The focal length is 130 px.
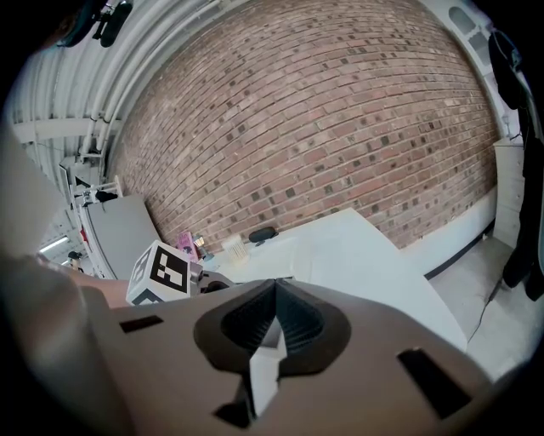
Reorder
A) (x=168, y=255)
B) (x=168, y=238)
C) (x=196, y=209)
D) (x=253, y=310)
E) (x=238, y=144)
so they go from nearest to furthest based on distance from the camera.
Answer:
1. (x=253, y=310)
2. (x=168, y=255)
3. (x=238, y=144)
4. (x=196, y=209)
5. (x=168, y=238)

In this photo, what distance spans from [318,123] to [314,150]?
128 mm

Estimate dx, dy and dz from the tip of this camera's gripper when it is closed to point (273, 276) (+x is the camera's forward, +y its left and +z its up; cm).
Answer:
(12.5, -0.4, -6.0)

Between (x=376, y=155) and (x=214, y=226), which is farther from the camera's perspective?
(x=214, y=226)

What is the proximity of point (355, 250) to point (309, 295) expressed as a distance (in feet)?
0.93

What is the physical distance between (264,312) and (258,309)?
12mm

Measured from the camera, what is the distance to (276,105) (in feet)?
1.67

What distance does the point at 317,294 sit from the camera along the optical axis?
0.248ft

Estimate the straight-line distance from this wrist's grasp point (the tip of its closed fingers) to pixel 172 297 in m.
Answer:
0.11

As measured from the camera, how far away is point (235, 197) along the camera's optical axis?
70.1cm

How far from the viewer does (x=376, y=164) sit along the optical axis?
0.49 metres

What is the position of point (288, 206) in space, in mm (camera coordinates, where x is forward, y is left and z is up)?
(651, -70, 54)

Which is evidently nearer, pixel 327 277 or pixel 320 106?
pixel 327 277

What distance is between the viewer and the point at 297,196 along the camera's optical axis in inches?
24.64

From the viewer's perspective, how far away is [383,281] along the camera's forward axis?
17.3cm

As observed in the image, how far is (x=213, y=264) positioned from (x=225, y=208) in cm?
33.4

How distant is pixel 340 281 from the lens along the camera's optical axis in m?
0.23

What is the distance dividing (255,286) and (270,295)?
0.02 m

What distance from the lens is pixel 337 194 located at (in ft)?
1.90

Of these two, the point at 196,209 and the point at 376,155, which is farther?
the point at 196,209

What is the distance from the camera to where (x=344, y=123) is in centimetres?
47.2

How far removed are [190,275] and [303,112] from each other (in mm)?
713

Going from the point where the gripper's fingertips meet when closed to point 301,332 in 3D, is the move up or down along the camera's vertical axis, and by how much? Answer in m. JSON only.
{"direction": "down", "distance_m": 0.024}

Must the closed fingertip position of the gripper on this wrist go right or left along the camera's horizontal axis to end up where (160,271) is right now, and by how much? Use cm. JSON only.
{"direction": "left", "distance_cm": 12.5}

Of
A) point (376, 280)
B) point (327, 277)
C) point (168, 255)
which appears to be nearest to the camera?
point (168, 255)

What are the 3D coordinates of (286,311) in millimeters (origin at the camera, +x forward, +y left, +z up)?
(84, -9, -71)

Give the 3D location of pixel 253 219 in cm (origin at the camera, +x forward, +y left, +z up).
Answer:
(71.6, 11.9, -1.2)
